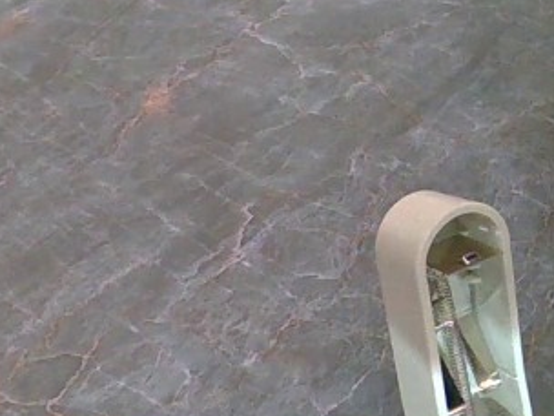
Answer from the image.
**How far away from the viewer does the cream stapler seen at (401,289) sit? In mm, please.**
152

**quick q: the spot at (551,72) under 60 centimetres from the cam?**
yes

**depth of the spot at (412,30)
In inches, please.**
12.9

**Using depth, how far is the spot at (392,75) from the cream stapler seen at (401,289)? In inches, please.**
6.6

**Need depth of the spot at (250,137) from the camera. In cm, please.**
27.5

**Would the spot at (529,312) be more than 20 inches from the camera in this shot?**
no

